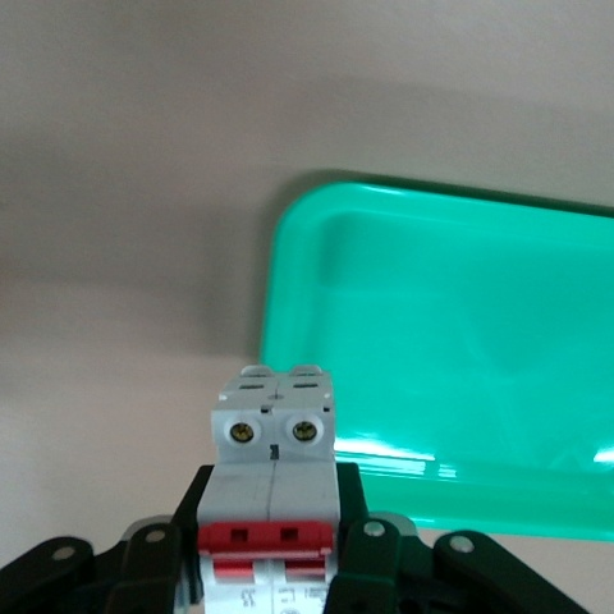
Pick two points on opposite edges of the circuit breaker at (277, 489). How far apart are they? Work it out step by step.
Actual size ≈ 3.7 cm
Opposite edges: (204, 489), (338, 489)
Apparent size = 338 - 204 = 134 px
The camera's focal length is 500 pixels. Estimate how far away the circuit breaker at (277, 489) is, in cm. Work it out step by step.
Depth = focal length · actual size / apparent size = 500 · 3.7 / 134 = 13.8 cm
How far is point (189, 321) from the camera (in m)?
0.308
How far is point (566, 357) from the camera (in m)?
0.317
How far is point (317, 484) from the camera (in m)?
0.138
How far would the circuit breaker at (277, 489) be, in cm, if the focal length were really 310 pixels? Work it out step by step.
Depth = focal length · actual size / apparent size = 310 · 3.7 / 134 = 8.6 cm
